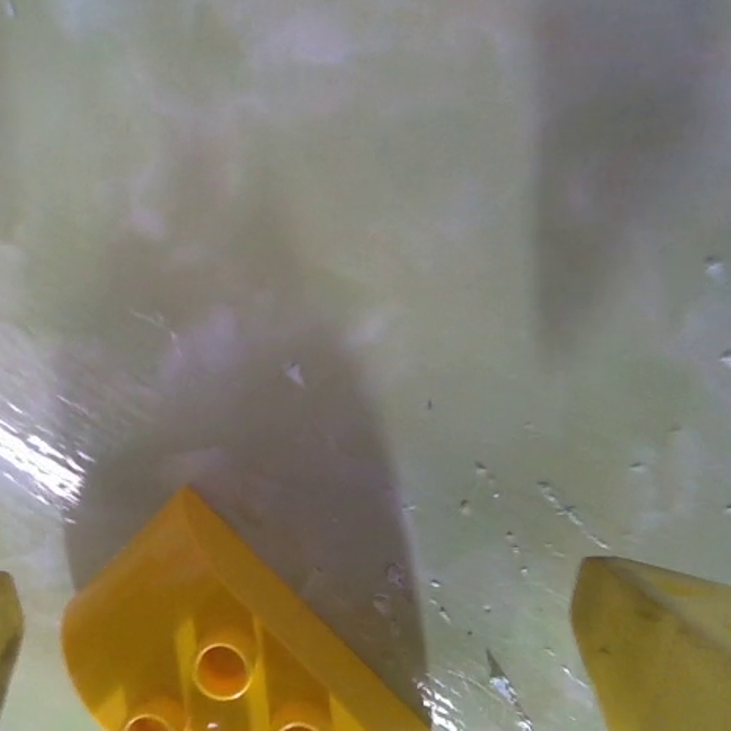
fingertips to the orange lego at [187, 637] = 0.018 meters
